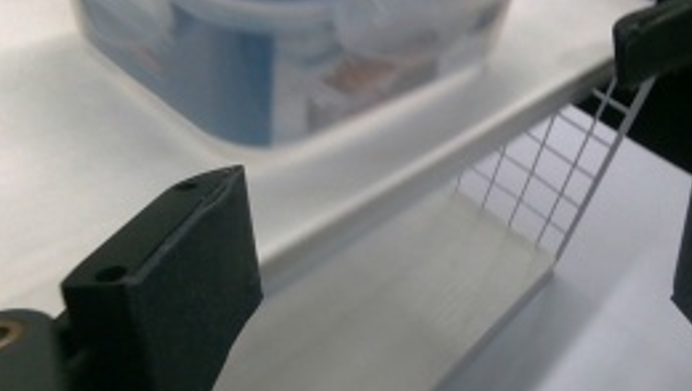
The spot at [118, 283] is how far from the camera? 7.2cm
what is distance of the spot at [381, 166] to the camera 16.6cm
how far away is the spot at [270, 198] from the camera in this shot 15.5cm
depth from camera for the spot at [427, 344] 33.5cm
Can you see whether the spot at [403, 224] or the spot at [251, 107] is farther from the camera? the spot at [403, 224]
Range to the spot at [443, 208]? 42.7cm
